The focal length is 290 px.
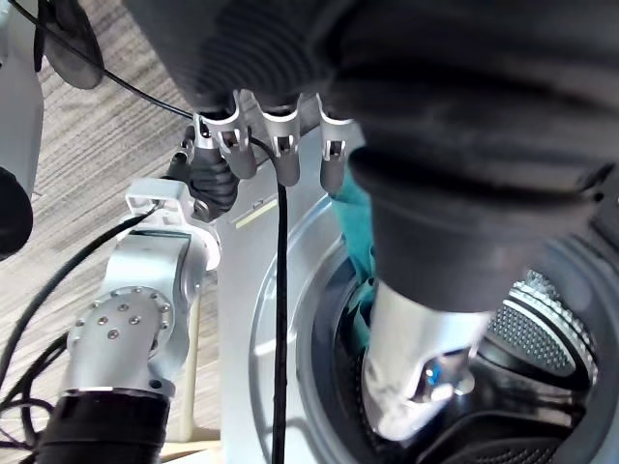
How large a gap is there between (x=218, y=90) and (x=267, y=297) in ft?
1.135

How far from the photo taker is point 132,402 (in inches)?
7.47

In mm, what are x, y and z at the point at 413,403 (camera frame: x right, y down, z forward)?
(41, 69, 124)

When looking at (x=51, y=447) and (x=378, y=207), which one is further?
(x=51, y=447)

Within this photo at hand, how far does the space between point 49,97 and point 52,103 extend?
0.041 ft

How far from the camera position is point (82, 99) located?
1.642 feet

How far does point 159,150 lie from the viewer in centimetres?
57.8

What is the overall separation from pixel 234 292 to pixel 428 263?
40.0cm

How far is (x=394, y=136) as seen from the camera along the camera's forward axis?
0.061m

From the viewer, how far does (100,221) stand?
685 mm

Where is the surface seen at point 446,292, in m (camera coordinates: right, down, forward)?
(0.036, 0.014, 0.082)

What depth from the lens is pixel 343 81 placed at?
6.2 centimetres

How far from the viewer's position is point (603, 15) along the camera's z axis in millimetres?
42

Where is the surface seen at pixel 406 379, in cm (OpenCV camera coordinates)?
(3.7, 5.7, 12.0)

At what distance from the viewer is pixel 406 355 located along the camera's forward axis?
114 millimetres

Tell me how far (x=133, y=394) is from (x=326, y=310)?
0.736 feet

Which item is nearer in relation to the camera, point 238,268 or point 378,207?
point 378,207

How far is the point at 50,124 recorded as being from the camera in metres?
0.520

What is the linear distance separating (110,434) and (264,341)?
0.205 meters

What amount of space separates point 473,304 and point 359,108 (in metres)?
0.064

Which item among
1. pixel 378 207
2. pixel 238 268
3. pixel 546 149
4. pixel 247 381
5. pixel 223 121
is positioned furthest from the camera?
pixel 238 268

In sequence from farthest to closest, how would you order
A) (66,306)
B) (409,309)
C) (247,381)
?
(66,306) → (247,381) → (409,309)

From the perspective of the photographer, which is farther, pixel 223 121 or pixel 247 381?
pixel 247 381
